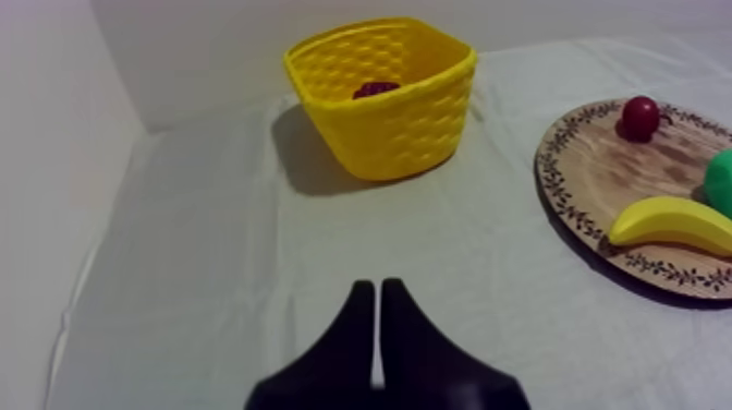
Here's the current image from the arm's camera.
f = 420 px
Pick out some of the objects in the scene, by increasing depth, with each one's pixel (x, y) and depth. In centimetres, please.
- yellow banana: [680, 220], 29.9 cm
- green round fruit: [718, 176], 30.8 cm
- round wooden plate: [587, 173], 40.7 cm
- yellow plastic basket: [412, 129], 40.8 cm
- red round fruit: [641, 115], 41.4 cm
- dark purple grapes: [368, 88], 51.3 cm

